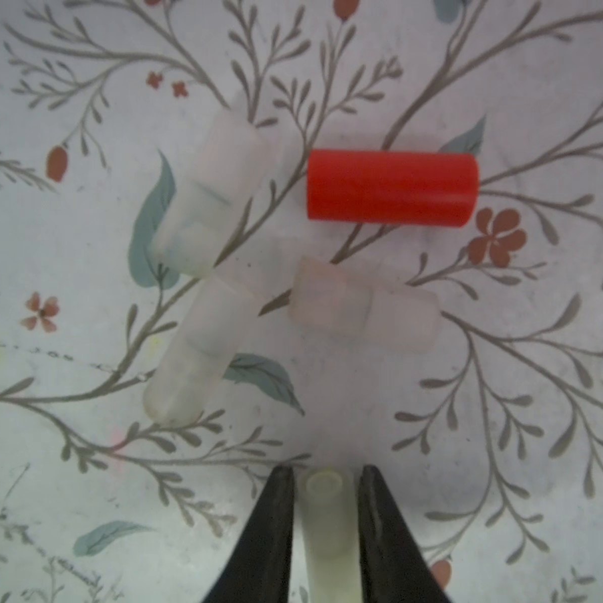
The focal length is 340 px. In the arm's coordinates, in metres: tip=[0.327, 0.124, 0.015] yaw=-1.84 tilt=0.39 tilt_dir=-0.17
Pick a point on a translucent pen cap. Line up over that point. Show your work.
Translucent pen cap: pixel (327, 516)
Where the gripper would land: (323, 482)
Gap right in the picture ≈ 0.001 m
Gap up in the picture ≈ -0.008 m
Picture right, in the arm's axes = (cos(yaw), sin(yaw)) = (cos(-1.84), sin(-1.84)) = (-0.266, -0.964)
Picture up, in the arm's axes = (-sin(yaw), cos(yaw)) = (0.964, -0.266)
Move = gap right × picture right + gap up × picture up = 0.001 × (-0.266, -0.964) + (-0.008) × (0.964, -0.266) = (-0.008, 0.001) m
New position = tip + move = (0.327, 0.124) + (-0.008, 0.001) = (0.319, 0.125) m
Length of the move = √((-0.008)² + 0.001²) = 0.008 m
Lined up to begin with (within 0.02 m)? 0.008 < 0.02, so yes
